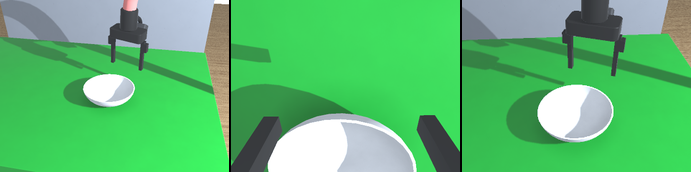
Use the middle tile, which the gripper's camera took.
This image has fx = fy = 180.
The camera sees the bowl at (341,147) at a depth of 9.3 inches.
The vector from the spot at pixel (311,54) to the bowl at (341,147) has a length of 5.1 inches.
From the spot at pixel (422,13) to the spot at pixel (421,114) it is 4.5 inches.
Seen from the camera, the spot at pixel (422,13) lies at a depth of 6.2 inches.
The distance from the camera to the spot at pixel (442,95) is 7.7 inches.
A straight line from the spot at pixel (340,103) to the spot at pixel (345,106) would be 0.2 inches long.
